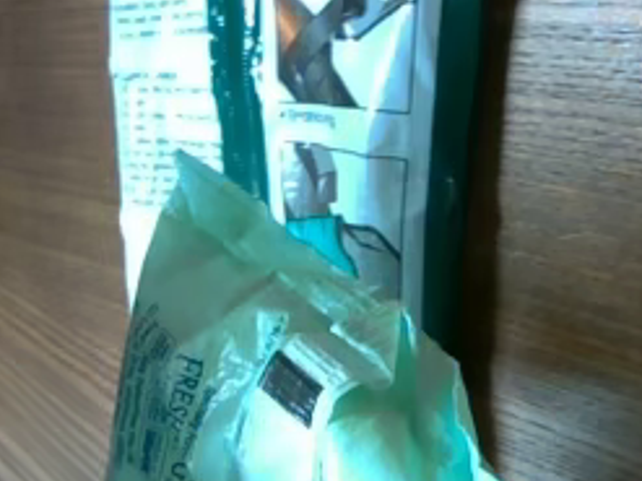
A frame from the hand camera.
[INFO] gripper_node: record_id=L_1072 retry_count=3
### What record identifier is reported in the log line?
The record identifier reported is L_1072.

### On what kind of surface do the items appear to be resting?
A brown wood-grain surface

### Please report the distance between the lens and the small dark label at <292, 386>.
10.7 centimetres

### What is the depth value of the spot at pixel <398, 248>?
17.4 centimetres

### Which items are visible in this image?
A pale green plastic bag and a printed package

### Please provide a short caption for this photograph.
A pale green plastic bag lies partly over a green and white printed package.

### Let me know the depth of the spot at pixel <66, 292>.
33.4 centimetres

### distance from camera to the spot at pixel <365, 297>?
11.6 centimetres

